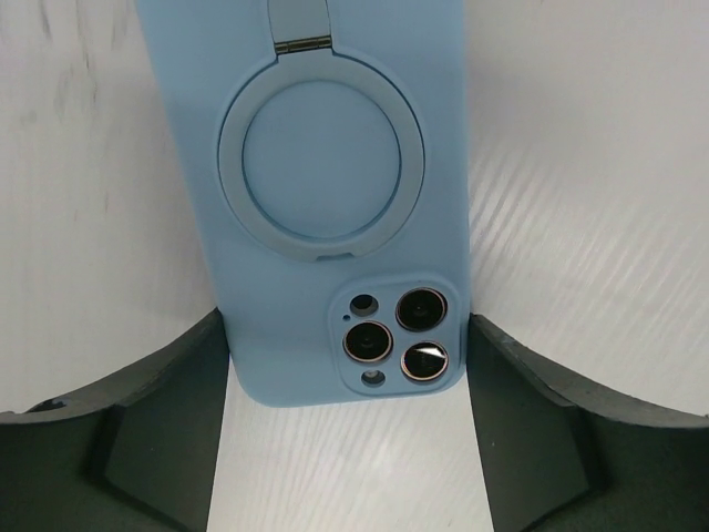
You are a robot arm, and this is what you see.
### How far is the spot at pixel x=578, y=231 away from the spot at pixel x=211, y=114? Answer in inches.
4.5 inches

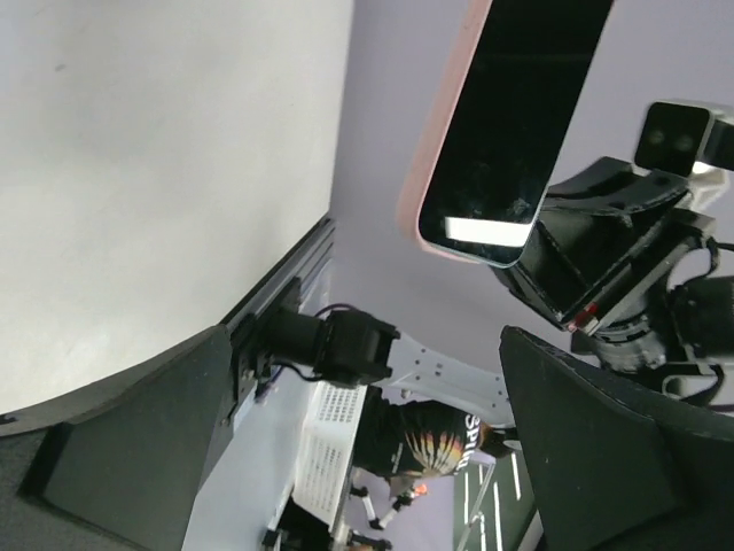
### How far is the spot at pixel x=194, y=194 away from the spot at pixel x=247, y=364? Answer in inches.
9.1 inches

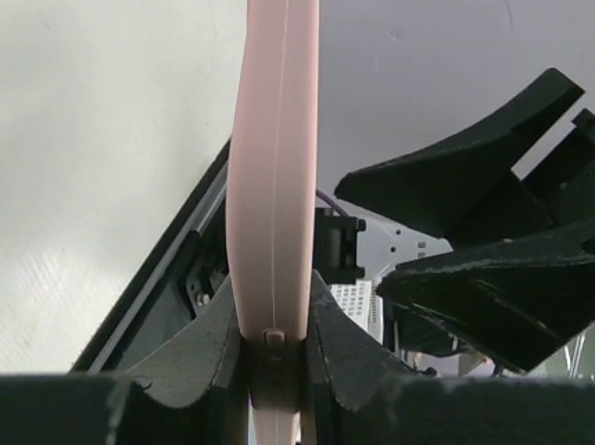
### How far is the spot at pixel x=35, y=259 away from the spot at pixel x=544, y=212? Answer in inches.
11.4 inches

